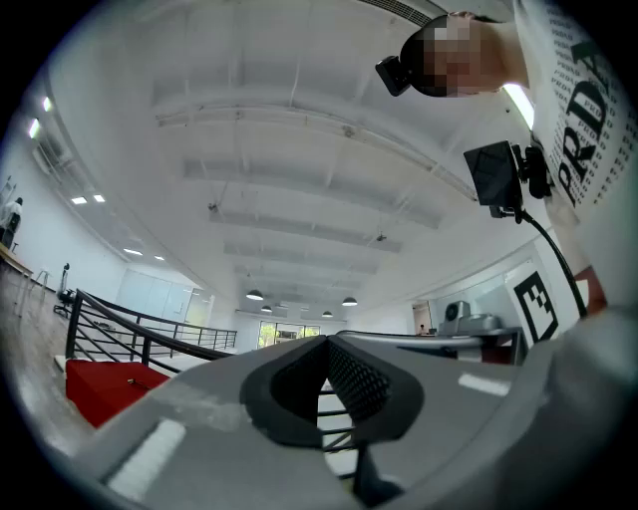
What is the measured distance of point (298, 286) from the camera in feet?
21.61

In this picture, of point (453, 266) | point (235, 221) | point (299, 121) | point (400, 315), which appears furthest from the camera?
point (400, 315)

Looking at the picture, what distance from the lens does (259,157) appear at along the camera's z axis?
6.596 ft

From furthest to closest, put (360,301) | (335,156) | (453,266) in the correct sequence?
(360,301)
(453,266)
(335,156)

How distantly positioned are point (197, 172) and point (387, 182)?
3426 millimetres

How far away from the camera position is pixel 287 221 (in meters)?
3.47

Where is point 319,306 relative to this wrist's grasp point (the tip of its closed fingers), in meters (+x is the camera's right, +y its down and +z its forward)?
(-0.138, 2.405, 7.203)

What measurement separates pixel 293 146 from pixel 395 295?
454.1 cm

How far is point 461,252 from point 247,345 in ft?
26.47

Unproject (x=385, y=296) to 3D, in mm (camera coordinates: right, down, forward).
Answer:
(2118, 1308, 4733)

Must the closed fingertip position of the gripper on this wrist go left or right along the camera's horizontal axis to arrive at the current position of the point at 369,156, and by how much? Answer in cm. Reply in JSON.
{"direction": "right", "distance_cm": 70.1}

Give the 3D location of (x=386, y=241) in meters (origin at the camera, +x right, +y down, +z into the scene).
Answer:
(1.843, -0.459, 4.102)

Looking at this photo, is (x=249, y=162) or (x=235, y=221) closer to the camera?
(x=249, y=162)

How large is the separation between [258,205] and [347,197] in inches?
74.10

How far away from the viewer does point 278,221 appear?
3467mm

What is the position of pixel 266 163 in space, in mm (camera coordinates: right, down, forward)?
(-898, -1523, 2121)

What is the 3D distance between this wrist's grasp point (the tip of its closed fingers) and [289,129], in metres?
2.40

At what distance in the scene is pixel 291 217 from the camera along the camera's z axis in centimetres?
335.8

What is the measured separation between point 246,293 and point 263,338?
2.30 m

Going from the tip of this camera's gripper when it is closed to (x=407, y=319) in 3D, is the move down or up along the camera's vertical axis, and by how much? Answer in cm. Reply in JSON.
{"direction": "down", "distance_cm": 178.8}

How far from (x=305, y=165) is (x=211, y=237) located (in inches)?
128.08

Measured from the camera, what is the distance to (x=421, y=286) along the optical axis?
11.142 feet

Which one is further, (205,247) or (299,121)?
(205,247)

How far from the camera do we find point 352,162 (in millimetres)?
2073

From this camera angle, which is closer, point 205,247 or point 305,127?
point 305,127

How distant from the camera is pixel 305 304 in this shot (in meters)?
7.04

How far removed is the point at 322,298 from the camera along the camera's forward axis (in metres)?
7.33
